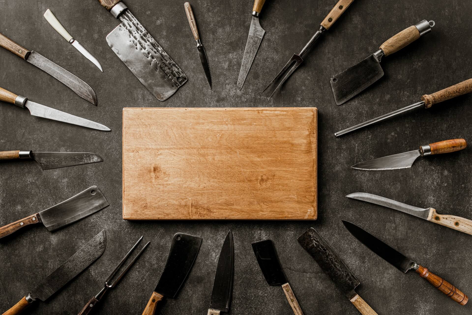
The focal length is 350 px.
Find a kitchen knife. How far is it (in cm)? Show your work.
Location: (404, 262)
Opposite edges: (342, 222), (466, 301)
Size in the image = √((466 − 342)² + (301 − 222)²) = 147 px
Actual size ≈ 31.0 cm
Depth = focal length × actual size / size in the image = 350 × 31.0 / 147 = 73.8 cm
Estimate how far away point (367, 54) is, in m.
0.750
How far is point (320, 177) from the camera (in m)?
0.748
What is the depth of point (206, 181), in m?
0.722
